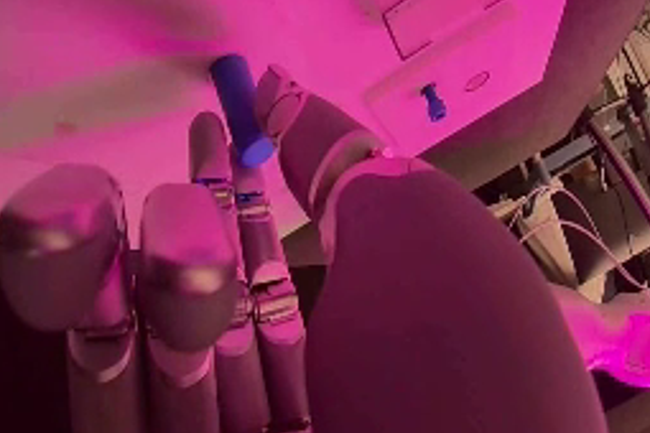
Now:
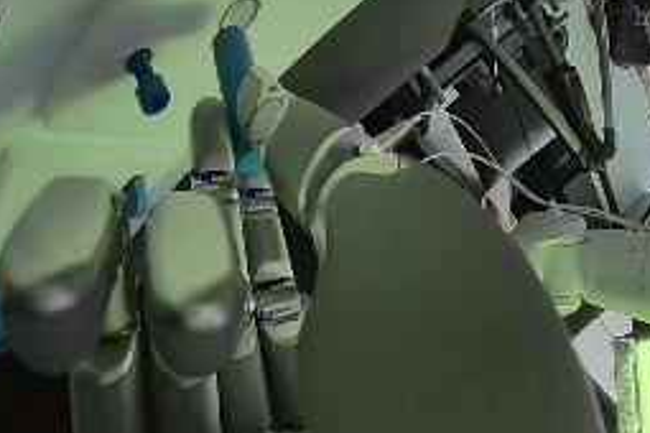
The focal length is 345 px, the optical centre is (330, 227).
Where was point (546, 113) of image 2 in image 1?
[649, 214]
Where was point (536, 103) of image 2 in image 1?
[641, 203]
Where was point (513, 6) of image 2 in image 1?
[626, 109]
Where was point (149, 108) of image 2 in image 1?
[433, 114]
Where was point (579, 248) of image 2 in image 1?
out of view
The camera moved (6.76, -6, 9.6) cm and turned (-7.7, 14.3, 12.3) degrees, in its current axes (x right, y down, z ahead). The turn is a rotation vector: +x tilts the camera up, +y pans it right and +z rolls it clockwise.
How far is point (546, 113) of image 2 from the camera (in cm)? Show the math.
Match in image 1: (649, 214)
Lens distortion: too large to triangulate
Depth ≈ 55.8 cm
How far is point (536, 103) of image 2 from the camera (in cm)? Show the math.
Match in image 1: (641, 203)
Lens distortion: too large to triangulate
Depth ≈ 55.8 cm
